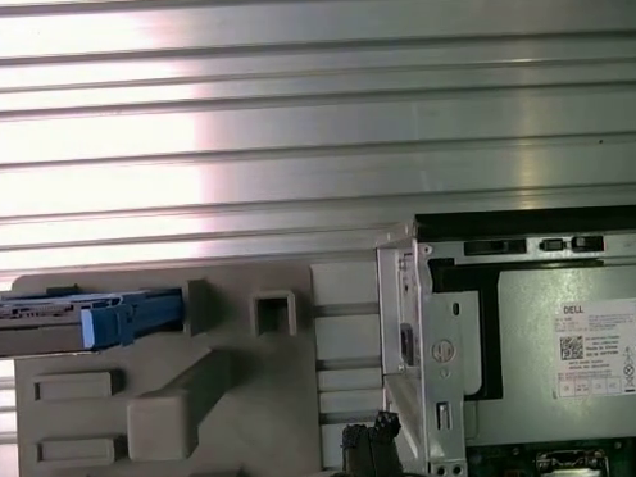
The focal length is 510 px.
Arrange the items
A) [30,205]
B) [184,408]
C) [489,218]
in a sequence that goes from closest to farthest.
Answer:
1. [489,218]
2. [184,408]
3. [30,205]

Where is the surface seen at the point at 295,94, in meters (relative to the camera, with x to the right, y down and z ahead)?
(-0.017, -0.108, 0.384)

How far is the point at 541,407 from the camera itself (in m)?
0.22

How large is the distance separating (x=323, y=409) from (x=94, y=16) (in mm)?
342

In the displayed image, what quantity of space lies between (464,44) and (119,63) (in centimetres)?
26.1

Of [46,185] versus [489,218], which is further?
[46,185]

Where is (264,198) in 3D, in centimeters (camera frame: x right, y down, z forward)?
(-3.9, -3.0, 38.1)

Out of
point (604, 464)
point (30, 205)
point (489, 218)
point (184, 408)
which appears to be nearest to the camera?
point (489, 218)

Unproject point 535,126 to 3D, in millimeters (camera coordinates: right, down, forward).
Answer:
(165, -85, 380)

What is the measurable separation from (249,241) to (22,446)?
22.0 cm

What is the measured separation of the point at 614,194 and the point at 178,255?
332 mm

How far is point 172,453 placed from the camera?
0.753 ft

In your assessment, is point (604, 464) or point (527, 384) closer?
point (527, 384)

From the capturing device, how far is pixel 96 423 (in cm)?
36.6

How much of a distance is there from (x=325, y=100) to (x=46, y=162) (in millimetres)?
213

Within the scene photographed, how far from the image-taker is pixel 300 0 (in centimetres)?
38.6

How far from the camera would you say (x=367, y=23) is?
38.5cm

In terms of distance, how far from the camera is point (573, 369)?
0.22 m

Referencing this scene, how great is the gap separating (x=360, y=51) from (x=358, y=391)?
0.26m

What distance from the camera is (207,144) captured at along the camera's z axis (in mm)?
384

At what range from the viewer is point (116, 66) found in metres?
0.39

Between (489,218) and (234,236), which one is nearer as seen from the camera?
(489,218)

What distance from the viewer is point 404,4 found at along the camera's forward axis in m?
0.39
